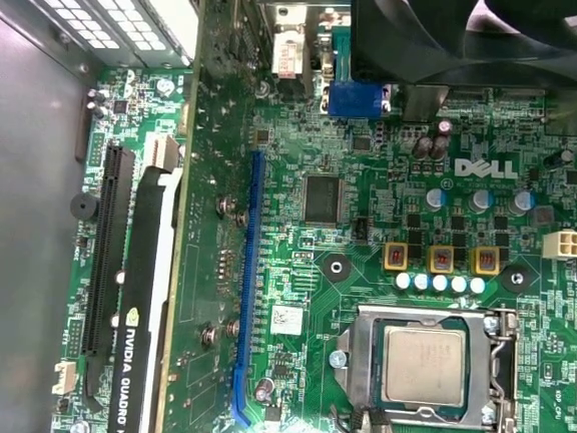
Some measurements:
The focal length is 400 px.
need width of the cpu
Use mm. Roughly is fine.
About 32 millimetres
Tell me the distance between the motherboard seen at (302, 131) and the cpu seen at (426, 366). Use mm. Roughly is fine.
About 113 millimetres
